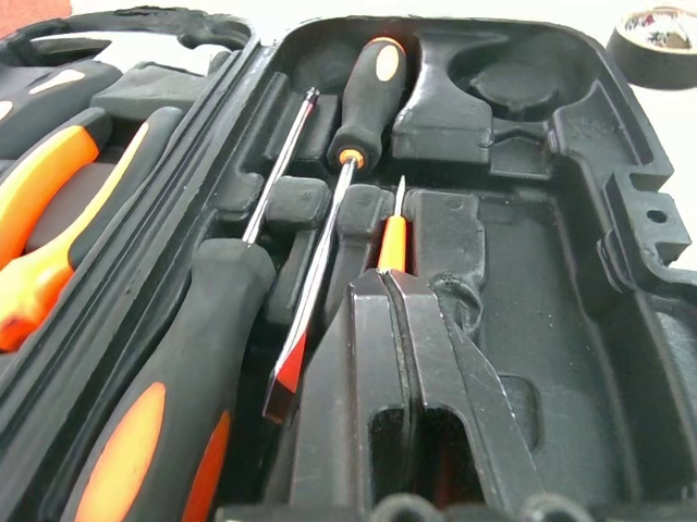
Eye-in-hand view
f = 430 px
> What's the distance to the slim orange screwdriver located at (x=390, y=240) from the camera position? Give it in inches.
4.8
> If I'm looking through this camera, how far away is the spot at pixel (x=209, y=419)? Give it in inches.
3.6
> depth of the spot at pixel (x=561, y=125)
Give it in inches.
6.0
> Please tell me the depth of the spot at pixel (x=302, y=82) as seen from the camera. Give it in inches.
7.7
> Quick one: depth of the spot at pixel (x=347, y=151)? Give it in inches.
6.1
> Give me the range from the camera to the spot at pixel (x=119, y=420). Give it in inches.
3.4
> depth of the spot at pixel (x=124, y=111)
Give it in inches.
6.9
